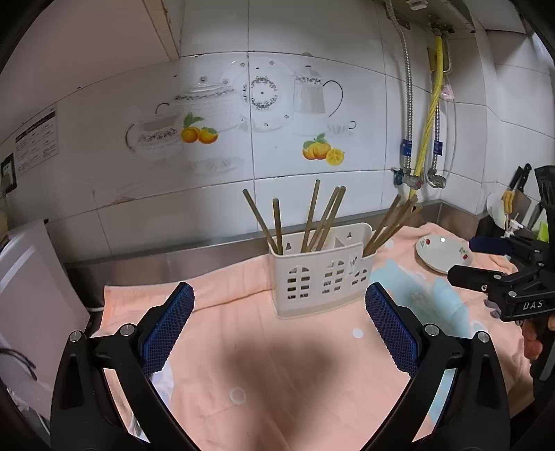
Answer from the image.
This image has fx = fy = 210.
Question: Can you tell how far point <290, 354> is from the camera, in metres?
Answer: about 0.292 m

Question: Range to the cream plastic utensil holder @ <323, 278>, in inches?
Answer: about 13.3 in

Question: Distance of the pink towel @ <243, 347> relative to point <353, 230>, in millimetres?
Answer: about 291 mm

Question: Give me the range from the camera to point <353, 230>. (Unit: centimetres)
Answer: about 39.3 cm

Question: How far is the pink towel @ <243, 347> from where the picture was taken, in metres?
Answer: about 0.304 m

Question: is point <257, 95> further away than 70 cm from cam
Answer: nope

